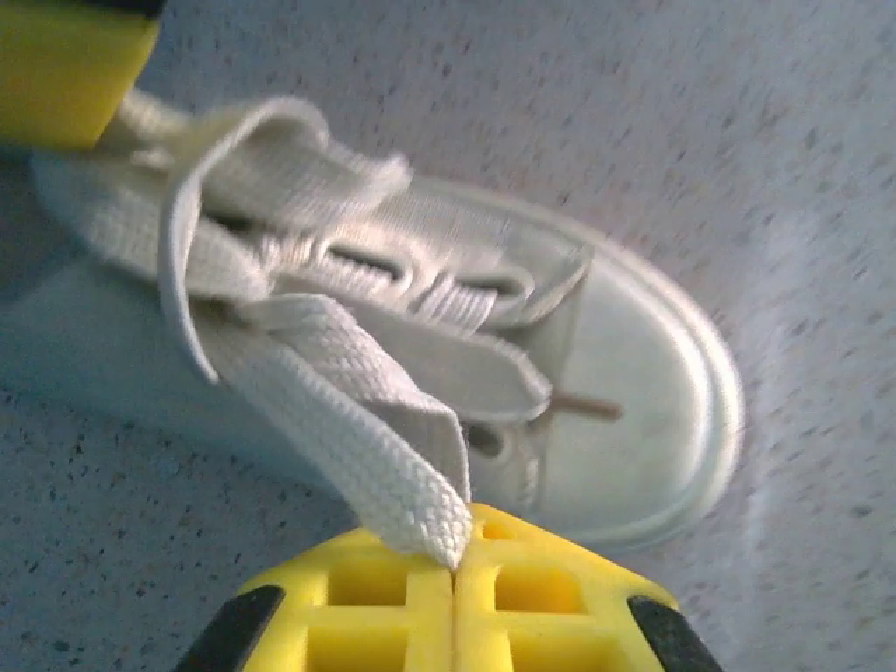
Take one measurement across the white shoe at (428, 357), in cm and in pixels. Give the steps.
Physical size ≈ 16.0 cm
Opposite edges: (38, 193), (725, 483)
Size in the image = √((725 − 38)² + (483 − 193)²) = 746 px
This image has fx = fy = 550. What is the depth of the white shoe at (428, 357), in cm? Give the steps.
Distance = focal length × physical size ÷ size in the image = 550 × 16.0 ÷ 746 = 11.8 cm
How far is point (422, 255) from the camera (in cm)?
13.3
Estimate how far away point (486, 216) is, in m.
0.146
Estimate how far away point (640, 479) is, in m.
0.126
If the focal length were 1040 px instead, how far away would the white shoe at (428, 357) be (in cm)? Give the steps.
Distance = focal length × physical size ÷ size in the image = 1040 × 16.0 ÷ 746 = 22.3 cm
